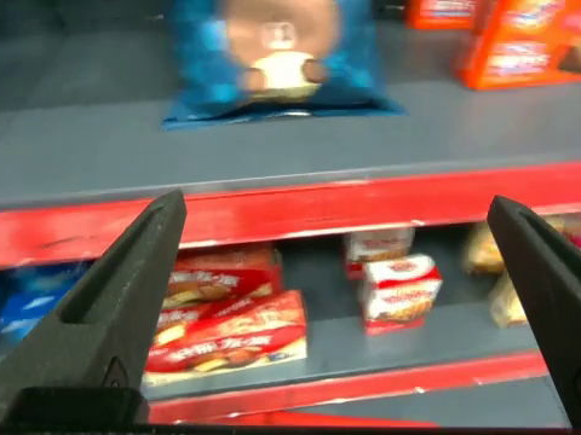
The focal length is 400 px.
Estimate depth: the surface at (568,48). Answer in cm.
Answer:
37.1 centimeters from the camera.
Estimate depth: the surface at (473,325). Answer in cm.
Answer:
66.4 centimeters from the camera.
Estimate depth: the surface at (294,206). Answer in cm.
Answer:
32.7 centimeters from the camera.
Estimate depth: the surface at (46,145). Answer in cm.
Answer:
34.2 centimeters from the camera.
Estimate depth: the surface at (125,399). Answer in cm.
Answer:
6.3 centimeters from the camera.
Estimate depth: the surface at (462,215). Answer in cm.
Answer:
34.3 centimeters from the camera.
